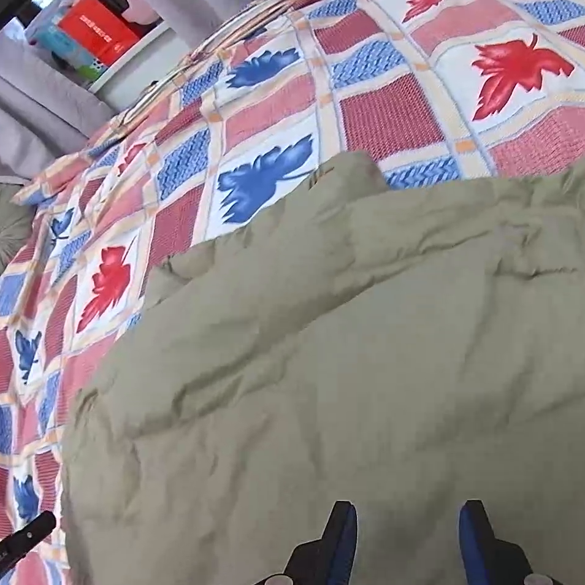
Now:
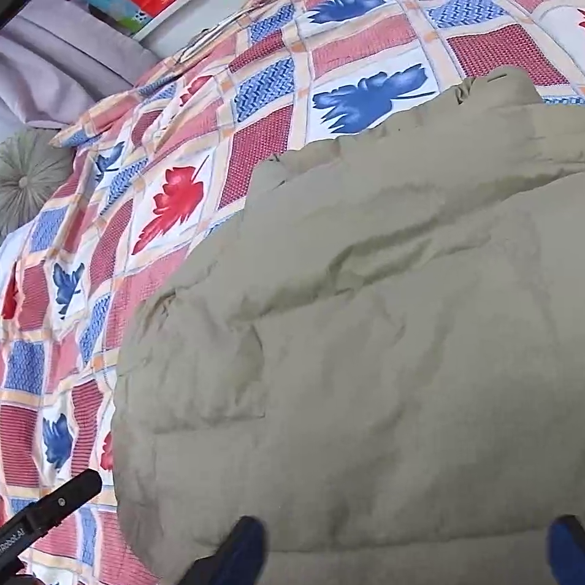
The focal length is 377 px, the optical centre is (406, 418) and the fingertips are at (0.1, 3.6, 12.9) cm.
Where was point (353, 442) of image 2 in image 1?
[189, 552]
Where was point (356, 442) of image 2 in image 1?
[191, 552]
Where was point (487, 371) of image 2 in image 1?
[268, 506]
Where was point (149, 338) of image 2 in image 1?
[78, 434]
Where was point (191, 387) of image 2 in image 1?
[101, 488]
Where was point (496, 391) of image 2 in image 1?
[273, 524]
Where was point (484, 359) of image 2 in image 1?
[266, 495]
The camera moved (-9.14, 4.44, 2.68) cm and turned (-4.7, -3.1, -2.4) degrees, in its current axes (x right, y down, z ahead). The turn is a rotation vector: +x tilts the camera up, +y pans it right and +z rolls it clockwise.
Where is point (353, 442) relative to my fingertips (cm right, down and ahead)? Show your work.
In image 1: (189, 552)
Lens distortion: too large to triangulate
Depth by eye: about 16.6 cm
Right of the camera = (x - centre x) * depth / focal length = (353 - 406) * 16.6 / 377 = -2.3 cm
Down from the camera = (y - centre y) * depth / focal length = (442 - 418) * 16.6 / 377 = 1.1 cm
Offset = (right, down, depth) - fingertips = (-2.3, 1.1, 16.6) - (0.1, 3.6, 12.9) = (-2.4, -2.5, 3.7) cm
Is that point where the fingertips would close? no
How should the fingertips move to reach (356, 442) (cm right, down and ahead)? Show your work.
In image 1: (191, 552)
Lens distortion: too large to triangulate
Depth by eye: about 16.5 cm
Right of the camera = (x - centre x) * depth / focal length = (356 - 406) * 16.5 / 377 = -2.2 cm
Down from the camera = (y - centre y) * depth / focal length = (442 - 418) * 16.5 / 377 = 1.1 cm
Offset = (right, down, depth) - fingertips = (-2.2, 1.1, 16.5) - (0.1, 3.6, 12.9) = (-2.3, -2.5, 3.6) cm
Is that point where the fingertips would close? no
